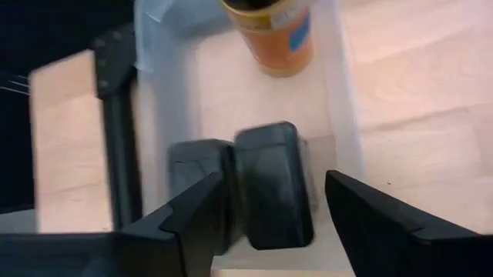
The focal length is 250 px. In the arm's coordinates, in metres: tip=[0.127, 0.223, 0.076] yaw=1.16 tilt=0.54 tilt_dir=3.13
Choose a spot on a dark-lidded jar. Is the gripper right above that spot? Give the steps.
Dark-lidded jar: at (273, 182)
Going straight down, the gripper lands at: (271, 184)
Error right in the picture ≈ 0.002 m
Error up in the picture ≈ 0.001 m
Picture right, in the arm's axes = (cos(yaw), sin(yaw)) = (cos(1.16), sin(1.16)) = (0.399, 0.917)
Picture up, in the arm's axes = (-sin(yaw), cos(yaw)) = (-0.917, 0.399)
Move = error right × picture right + error up × picture up = 0.002 × (0.399, 0.917) + 0.001 × (-0.917, 0.399) = (0.000, 0.002) m
New position = tip + move = (0.127, 0.223) + (0.000, 0.002) = (0.127, 0.225) m
Distance to move = √(0.000² + 0.002²) = 0.002 m
Lined up (within 0.02 m)? 0.002 < 0.02, so yes
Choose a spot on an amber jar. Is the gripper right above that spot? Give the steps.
Amber jar: at (276, 35)
Going straight down, the gripper lands at: (271, 184)
Error right in the picture ≈ 0.002 m
Error up in the picture ≈ 0.081 m
Picture right, in the arm's axes = (cos(yaw), sin(yaw)) = (cos(1.16), sin(1.16)) = (0.399, 0.917)
Picture up, in the arm's axes = (-sin(yaw), cos(yaw)) = (-0.917, 0.399)
Move = error right × picture right + error up × picture up = 0.002 × (0.399, 0.917) + 0.081 × (-0.917, 0.399) = (-0.073, 0.034) m
New position = tip + move = (0.127, 0.223) + (-0.073, 0.034) = (0.054, 0.257) m
Distance to move = √((-0.073)² + 0.034²) = 0.081 m
Lined up (within 0.02 m)? 0.081 ≥ 0.02, so no
